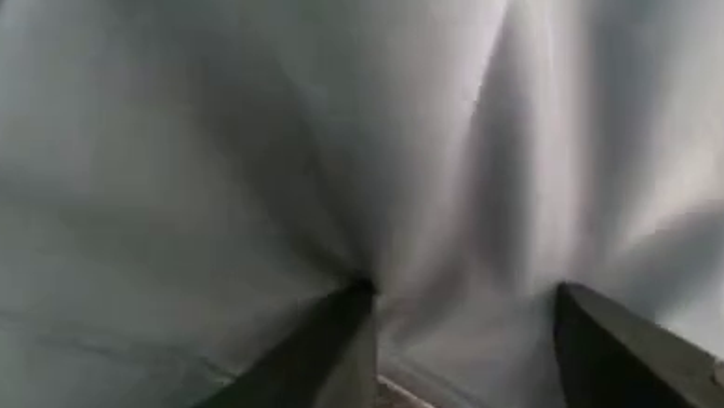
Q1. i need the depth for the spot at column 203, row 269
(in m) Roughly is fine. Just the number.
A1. 0.10

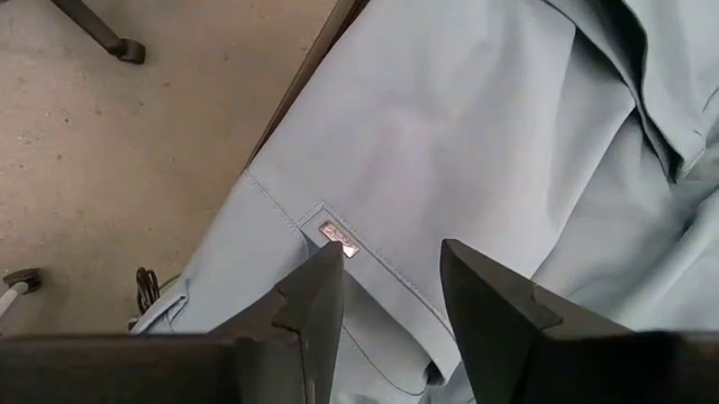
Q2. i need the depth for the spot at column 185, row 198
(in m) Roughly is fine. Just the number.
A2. 0.95

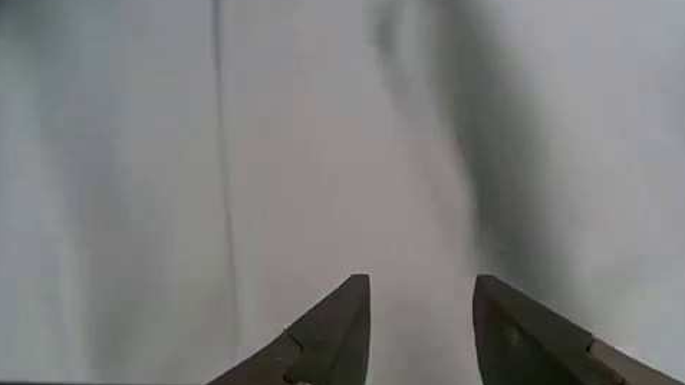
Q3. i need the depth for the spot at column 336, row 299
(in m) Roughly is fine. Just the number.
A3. 0.09

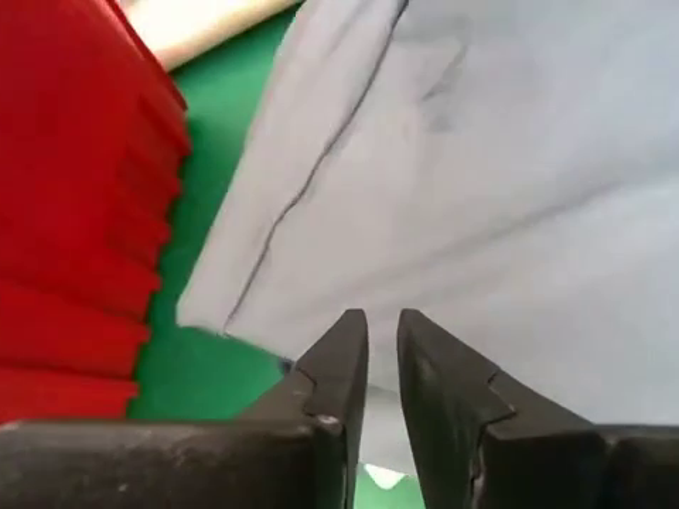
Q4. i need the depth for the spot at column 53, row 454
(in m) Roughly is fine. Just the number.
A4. 0.04

